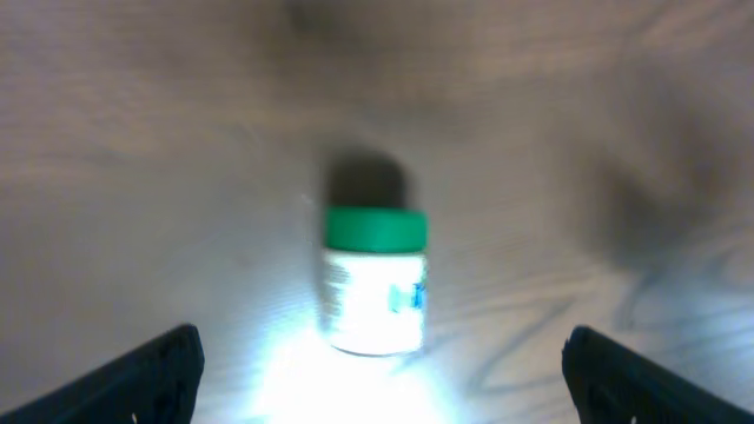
> how wide the green-lidded jar at 375,236 is?
About 6.2 cm.
> For this image, determine the depth of the green-lidded jar at 375,236.
About 22.1 cm.
